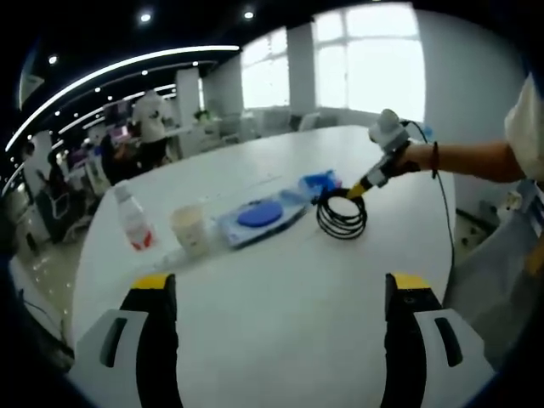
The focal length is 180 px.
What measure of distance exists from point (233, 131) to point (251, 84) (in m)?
1.691

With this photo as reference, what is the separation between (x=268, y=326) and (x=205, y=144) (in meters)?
3.101

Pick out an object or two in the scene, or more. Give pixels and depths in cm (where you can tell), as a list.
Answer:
- blue crinkled bag [319, 184]: 50.2 cm
- paper cup [189, 229]: 26.9 cm
- blue disc [257, 217]: 38.8 cm
- plastic bottle [134, 218]: 21.3 cm
- black cable [341, 216]

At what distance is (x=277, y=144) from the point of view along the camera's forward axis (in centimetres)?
101.6

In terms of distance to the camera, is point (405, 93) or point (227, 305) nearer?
point (227, 305)

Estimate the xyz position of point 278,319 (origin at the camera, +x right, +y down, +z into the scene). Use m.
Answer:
(-0.001, 0.160, 0.203)

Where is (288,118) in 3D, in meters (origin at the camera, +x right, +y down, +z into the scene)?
(0.137, -1.173, 2.454)

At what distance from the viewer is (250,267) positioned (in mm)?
285

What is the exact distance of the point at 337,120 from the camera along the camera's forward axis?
243.4 centimetres

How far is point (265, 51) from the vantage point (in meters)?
2.825

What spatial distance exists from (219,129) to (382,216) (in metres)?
3.030

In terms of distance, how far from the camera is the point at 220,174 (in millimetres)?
653

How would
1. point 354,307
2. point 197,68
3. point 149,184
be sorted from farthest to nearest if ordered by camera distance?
point 197,68 → point 149,184 → point 354,307

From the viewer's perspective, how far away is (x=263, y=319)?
0.667ft

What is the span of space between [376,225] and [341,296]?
0.200 meters

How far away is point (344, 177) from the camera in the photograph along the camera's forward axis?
1.908 feet

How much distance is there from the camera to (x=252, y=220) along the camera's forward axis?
0.376m

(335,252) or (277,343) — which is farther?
(335,252)
